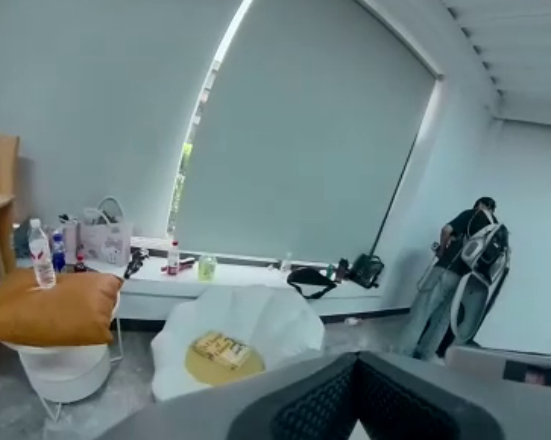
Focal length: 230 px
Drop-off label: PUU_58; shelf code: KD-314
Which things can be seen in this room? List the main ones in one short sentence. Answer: There are window blinds, bottles, bags, a brown cushion, a white chair and a person with a backpack.
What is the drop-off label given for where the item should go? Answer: PUU_58
What is the distance between the camera and pixel <445, 292>? (Unit: feet) No need to be exact. Digits only. Answer: 4
Guess how far the point near <280, 317> is from the lens. (Unit: feet) No need to be exact. Digits only. Answer: 4
Camera-to-point near <225, 349> range? (Unit: feet) No need to be exact. Digits only. Answer: 3
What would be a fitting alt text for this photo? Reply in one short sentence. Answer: A person wearing a backpack stands in the corner of a pale room with large covered windows.
Does the camera see pixel <242, 47> at a greater distance than pixel <409, 169>? Reply YES or NO. Answer: NO.
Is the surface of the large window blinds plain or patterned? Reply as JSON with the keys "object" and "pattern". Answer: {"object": "window blinds", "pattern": "plain"}
